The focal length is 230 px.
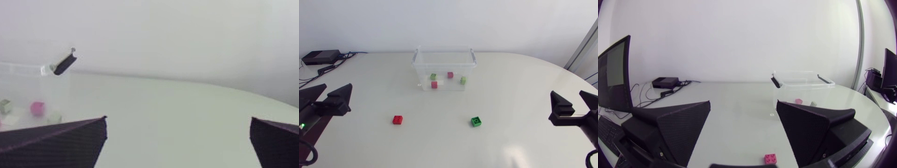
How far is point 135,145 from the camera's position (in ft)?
1.562

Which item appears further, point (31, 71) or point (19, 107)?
point (19, 107)

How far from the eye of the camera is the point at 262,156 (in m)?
0.088

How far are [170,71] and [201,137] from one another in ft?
1.214

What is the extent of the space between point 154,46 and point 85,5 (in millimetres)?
281

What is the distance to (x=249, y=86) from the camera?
853 millimetres

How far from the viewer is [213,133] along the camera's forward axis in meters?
0.527

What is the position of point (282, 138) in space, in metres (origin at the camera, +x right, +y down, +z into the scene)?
(0.046, 0.021, 0.072)

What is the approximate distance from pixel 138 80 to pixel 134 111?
0.692ft

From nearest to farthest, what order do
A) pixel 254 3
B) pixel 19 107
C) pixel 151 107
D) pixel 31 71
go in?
1. pixel 31 71
2. pixel 19 107
3. pixel 151 107
4. pixel 254 3

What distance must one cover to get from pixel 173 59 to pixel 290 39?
0.468 meters

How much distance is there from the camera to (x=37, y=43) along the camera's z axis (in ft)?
1.695

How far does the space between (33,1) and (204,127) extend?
721 mm

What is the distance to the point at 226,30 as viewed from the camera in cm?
77.1

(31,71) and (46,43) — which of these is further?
(46,43)

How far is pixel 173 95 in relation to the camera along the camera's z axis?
70.5 cm

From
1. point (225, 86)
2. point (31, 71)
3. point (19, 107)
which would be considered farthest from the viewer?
point (225, 86)

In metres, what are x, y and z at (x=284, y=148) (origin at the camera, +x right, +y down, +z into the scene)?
(0.046, 0.024, 0.070)

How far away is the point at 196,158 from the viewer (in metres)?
0.445

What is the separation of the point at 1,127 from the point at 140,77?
521 millimetres

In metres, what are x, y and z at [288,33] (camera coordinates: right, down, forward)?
(0.529, -0.189, 0.765)

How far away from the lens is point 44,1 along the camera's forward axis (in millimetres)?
746
